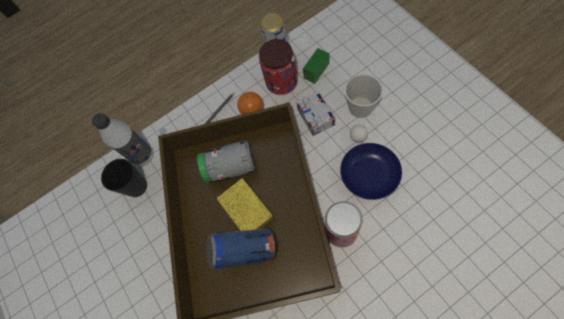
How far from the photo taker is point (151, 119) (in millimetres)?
1810

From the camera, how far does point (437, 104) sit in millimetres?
857

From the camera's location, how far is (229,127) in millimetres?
845

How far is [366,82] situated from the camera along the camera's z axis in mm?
838

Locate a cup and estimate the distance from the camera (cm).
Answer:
(121,177), 84.7 cm

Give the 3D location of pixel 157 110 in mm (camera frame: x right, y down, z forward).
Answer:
(-608, -238, 1826)

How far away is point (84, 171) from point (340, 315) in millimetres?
672

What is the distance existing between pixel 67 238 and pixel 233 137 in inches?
17.20

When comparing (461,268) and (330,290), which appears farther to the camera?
(461,268)

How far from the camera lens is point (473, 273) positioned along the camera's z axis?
0.719 meters

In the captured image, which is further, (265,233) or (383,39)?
(383,39)

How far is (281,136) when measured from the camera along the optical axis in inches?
34.25

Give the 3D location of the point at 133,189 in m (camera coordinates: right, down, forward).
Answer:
(-0.321, 0.064, 0.808)

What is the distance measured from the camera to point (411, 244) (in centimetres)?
75.1

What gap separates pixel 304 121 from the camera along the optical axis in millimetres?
873

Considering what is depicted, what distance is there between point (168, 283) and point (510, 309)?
66.3cm

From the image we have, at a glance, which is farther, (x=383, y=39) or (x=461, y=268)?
(x=383, y=39)

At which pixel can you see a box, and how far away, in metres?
[315, 113], 0.843 metres

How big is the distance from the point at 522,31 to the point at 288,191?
1595 millimetres

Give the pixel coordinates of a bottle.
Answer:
[124,139]
